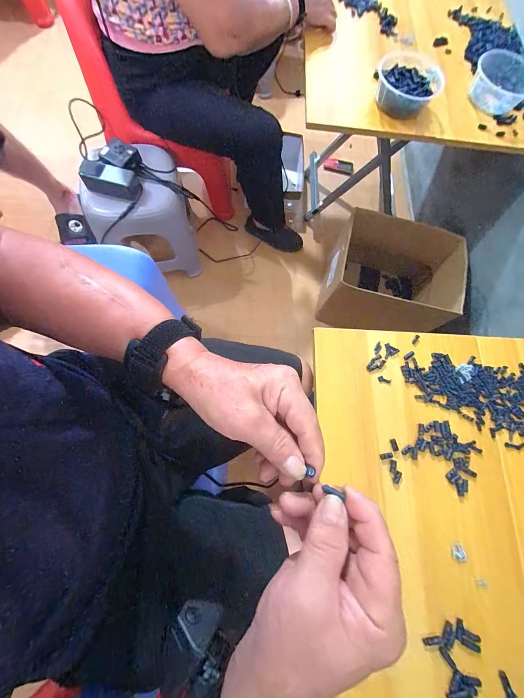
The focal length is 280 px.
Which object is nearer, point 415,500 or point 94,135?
point 415,500

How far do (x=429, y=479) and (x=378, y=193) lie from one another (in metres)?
1.11

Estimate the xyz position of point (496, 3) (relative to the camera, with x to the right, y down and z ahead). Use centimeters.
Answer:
(65.6, -96.7, 78.6)

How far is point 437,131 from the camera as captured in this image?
638 millimetres

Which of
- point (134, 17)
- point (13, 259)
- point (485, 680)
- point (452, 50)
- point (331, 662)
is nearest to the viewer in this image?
point (331, 662)

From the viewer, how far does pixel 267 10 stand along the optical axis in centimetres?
62.8

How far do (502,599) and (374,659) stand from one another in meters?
0.40

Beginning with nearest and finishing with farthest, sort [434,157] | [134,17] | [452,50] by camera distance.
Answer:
[134,17] → [452,50] → [434,157]

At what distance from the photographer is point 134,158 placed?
78.3 cm

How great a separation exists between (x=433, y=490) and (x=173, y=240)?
895 millimetres

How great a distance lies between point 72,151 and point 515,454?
2.26 meters

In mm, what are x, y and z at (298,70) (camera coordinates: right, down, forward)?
(181, -1368, 1379)

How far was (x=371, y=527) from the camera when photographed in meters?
0.18

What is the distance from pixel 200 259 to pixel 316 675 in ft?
3.56

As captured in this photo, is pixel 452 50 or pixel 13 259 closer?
pixel 13 259

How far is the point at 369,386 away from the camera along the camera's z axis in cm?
46.0

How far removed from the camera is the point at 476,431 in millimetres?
447

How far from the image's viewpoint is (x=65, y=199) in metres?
0.97

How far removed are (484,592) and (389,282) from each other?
0.93 metres

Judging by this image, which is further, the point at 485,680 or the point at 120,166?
the point at 120,166

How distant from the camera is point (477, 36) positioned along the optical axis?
0.74 metres

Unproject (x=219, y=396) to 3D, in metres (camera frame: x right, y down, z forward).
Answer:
(-0.031, 0.035, 0.207)

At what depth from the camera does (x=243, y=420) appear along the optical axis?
0.20 metres
